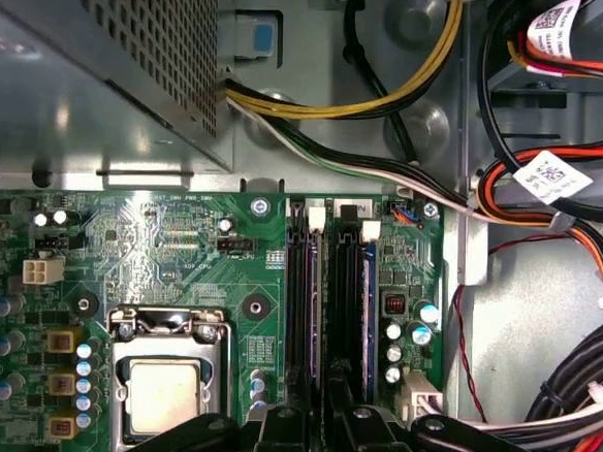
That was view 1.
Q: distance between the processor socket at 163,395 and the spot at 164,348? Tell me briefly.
20 mm or so.
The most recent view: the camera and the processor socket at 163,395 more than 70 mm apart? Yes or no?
Yes
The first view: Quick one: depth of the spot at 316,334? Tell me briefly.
It's roughly 148 mm from the lens.
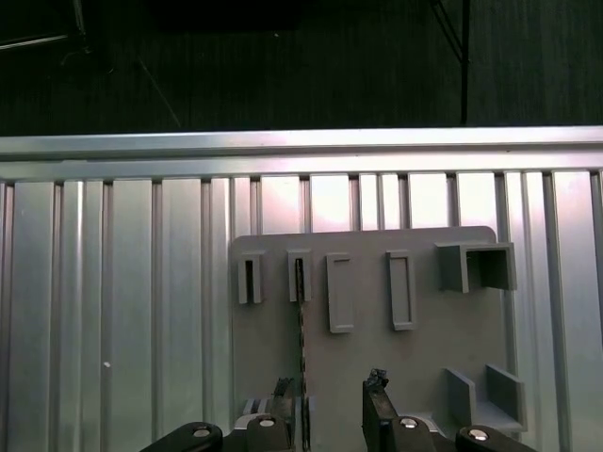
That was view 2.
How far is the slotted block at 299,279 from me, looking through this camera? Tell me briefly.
Roughly 270 mm from the viewpoint.
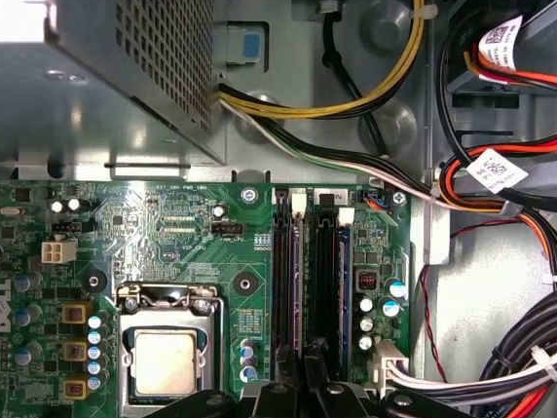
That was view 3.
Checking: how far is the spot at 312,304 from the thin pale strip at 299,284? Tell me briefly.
Around 12 mm, point to point.
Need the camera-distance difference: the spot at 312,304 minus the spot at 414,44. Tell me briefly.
29 mm farther.
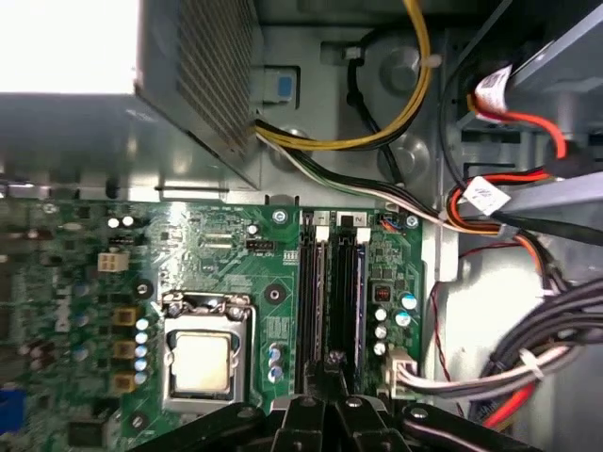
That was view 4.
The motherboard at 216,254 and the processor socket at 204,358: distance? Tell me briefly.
Looks like 57 mm.
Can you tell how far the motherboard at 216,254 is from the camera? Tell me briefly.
Its depth is about 209 mm.
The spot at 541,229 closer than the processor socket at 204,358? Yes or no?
Yes
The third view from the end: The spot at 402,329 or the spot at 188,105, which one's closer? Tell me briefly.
Should be the spot at 402,329.
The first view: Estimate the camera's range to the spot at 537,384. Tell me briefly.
195 mm from the camera.
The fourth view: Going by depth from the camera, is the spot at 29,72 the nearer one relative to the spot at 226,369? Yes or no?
Yes
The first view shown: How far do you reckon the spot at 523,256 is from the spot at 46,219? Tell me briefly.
roughly 213 mm
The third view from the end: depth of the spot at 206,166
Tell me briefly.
299 mm.
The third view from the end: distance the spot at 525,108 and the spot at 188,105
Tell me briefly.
I get 1008 mm.
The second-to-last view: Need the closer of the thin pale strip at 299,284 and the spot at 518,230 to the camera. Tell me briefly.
The thin pale strip at 299,284, it seems.
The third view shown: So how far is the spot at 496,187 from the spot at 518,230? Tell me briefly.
roughly 95 mm
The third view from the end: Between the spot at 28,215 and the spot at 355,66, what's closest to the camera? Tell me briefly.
That would be the spot at 28,215.
